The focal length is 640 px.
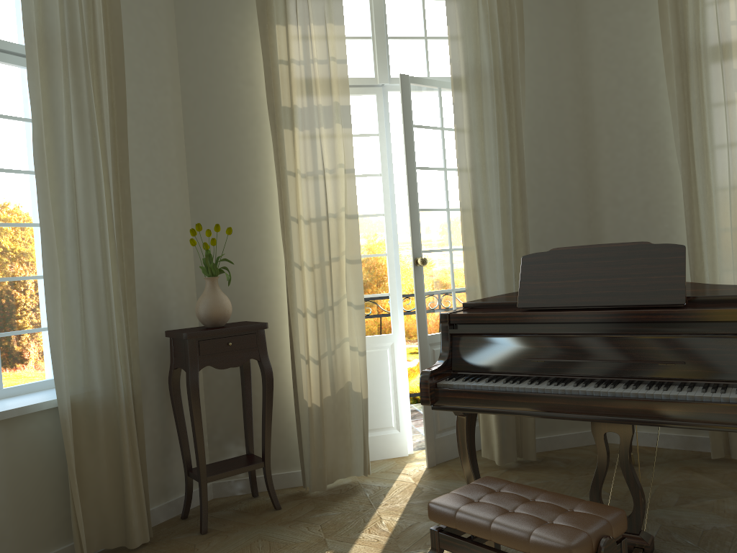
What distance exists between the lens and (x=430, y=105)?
451 cm

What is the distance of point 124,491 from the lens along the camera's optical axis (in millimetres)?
3328

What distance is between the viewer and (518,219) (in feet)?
14.1

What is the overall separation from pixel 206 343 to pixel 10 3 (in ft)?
7.02

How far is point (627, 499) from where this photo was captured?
11.8ft

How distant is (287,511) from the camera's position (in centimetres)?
377

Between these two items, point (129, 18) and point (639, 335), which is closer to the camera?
point (639, 335)

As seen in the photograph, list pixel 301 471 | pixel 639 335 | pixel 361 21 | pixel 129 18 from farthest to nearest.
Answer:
pixel 361 21 > pixel 301 471 > pixel 129 18 > pixel 639 335

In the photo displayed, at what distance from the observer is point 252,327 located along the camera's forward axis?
3.73m

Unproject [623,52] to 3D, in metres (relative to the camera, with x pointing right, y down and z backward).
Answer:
(1.78, -1.56, -4.45)

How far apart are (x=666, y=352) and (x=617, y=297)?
12.1 inches

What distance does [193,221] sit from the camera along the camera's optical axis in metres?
4.06

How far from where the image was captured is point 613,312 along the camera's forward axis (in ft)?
8.89

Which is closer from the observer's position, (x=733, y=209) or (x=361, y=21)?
(x=733, y=209)

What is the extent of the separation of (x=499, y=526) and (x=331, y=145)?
2.67 m

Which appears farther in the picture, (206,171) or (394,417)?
(394,417)

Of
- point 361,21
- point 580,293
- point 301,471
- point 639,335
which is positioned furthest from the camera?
point 361,21

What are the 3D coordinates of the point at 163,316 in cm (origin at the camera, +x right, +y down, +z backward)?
(-124, 24, -384)

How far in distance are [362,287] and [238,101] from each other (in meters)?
1.44

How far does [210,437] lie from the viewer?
4088mm

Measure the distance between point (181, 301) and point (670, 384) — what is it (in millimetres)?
2769

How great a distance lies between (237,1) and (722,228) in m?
3.42

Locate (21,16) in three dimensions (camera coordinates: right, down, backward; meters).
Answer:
(-1.92, -1.44, -3.52)
